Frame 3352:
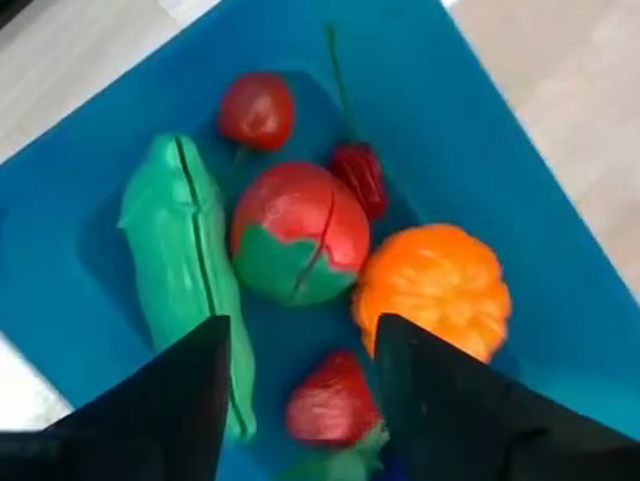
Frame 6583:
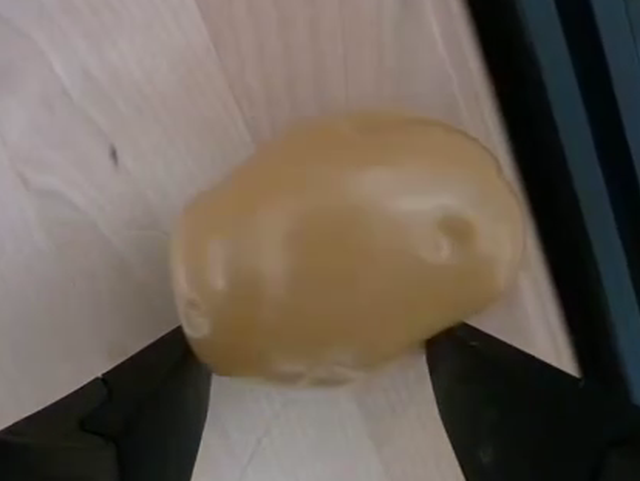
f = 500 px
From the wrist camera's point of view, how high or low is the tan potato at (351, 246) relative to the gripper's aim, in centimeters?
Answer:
Up: 2.8 centimeters.
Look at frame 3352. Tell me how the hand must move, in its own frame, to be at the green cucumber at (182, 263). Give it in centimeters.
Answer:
Left: 3.3 centimeters, up: 0.3 centimeters and forward: 3.9 centimeters.
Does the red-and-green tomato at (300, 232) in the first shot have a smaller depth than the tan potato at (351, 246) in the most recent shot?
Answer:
No.
